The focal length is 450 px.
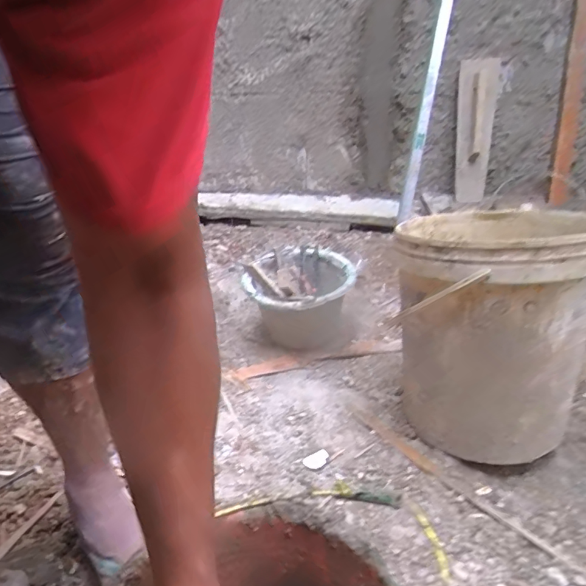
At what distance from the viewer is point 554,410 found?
72.6 cm

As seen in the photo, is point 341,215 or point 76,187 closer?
point 76,187

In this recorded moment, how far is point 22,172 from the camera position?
1.290ft

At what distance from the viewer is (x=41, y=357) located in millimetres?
470

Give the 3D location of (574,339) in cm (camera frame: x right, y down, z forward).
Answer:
(41.0, 7.1, 67.8)

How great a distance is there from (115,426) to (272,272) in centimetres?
75.3

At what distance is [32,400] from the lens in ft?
1.665

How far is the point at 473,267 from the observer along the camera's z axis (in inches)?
25.05

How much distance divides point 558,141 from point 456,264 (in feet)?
4.189

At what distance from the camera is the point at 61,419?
1.694 feet

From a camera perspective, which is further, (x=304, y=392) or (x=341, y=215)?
(x=341, y=215)

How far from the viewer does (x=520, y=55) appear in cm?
178.0

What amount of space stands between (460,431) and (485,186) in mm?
1480

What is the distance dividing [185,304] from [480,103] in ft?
5.978

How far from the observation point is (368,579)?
1.331 feet

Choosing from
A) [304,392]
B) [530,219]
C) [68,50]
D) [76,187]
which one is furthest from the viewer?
[304,392]

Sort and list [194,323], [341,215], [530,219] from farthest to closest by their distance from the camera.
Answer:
[341,215]
[530,219]
[194,323]

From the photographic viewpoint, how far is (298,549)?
45.3cm

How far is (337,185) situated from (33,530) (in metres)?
1.696

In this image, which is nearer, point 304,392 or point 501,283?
point 501,283

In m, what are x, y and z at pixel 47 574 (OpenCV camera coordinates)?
(-0.331, 0.379, 0.560)

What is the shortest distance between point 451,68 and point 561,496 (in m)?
1.643

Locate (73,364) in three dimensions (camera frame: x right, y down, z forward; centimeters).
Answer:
(-24.9, 8.2, 49.1)
